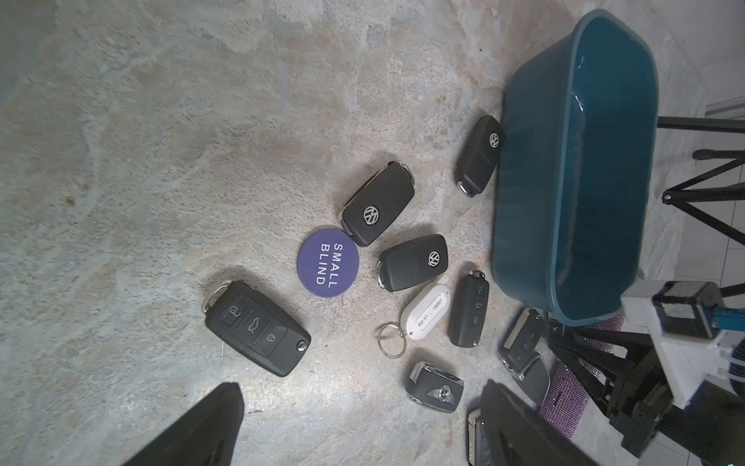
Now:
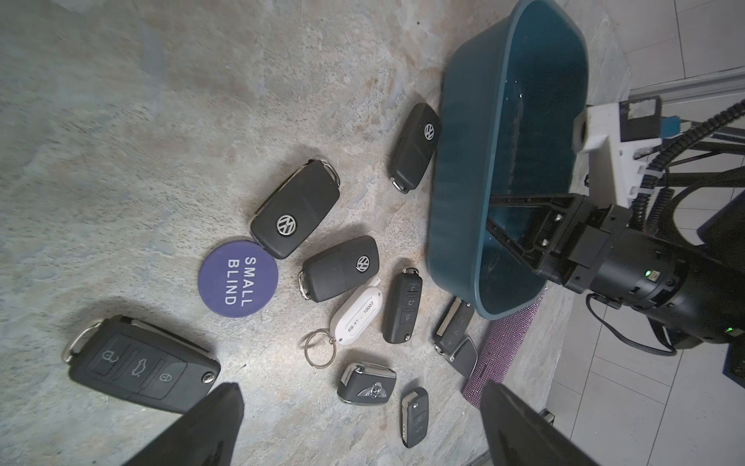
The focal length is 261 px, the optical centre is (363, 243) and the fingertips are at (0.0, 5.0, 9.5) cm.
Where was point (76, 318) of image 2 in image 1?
[211, 279]
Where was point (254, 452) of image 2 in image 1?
[328, 438]
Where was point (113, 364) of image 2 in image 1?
[236, 318]
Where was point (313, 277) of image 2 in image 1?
[389, 267]
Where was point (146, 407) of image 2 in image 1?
[252, 364]
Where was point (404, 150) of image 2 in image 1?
[471, 156]
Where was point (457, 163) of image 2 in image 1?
[522, 167]
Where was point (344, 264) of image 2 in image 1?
[417, 257]
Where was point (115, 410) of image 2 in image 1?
[226, 366]
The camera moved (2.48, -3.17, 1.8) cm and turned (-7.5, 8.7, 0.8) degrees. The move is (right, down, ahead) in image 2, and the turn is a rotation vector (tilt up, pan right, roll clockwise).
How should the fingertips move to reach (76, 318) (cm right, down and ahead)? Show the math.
Same point in image 1: (211, 279)
Lens distortion: small
Corrected for the turn = (211, 279) rotated by (7.5, -8.7, -0.8) degrees = (155, 249)
Parallax in x = 155 − 76 = 79 px
Pixels from centre = 155 − 363 = -208 px
Depth = (focal length × move right − pixels from centre × move ahead) / parallax = (261 × 2.48 − (-208) × 1.8) / 79 = (647.28 − (-374.4)) / 79 = 1021.68 / 79 = 12.9 cm
Right of the camera ≈ -14.2 cm
Down from the camera ≈ 3.4 cm
From the fingertips = (right, down, depth) − fingertips = (-14.2, 3.4, 12.9) − (0.0, 5.0, 9.5) = (-14.2, -1.6, 3.4) cm
Between the fingers? no
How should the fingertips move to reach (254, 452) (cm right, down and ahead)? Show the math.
Same point in image 1: (328, 438)
Lens distortion: small
Corrected for the turn = (328, 438) rotated by (7.5, -8.7, -0.8) degrees = (294, 395)
Parallax in y = 395 − 452 = -57 px
Pixels from centre = 395 − 243 = 152 px
Depth = (focal length × move down − pixels from centre × move ahead) / parallax = (261 × (-3.17) − 152 × 1.8) / (-57) = (-827.37 − 273.6) / (-57) = -1100.97 / (-57) = 19.3 cm
Right of the camera ≈ -8.0 cm
Down from the camera ≈ 14.5 cm
From the fingertips = (right, down, depth) − fingertips = (-8.0, 14.5, 19.3) − (0.0, 5.0, 9.5) = (-8.0, 9.5, 9.8) cm
Between the fingers? no
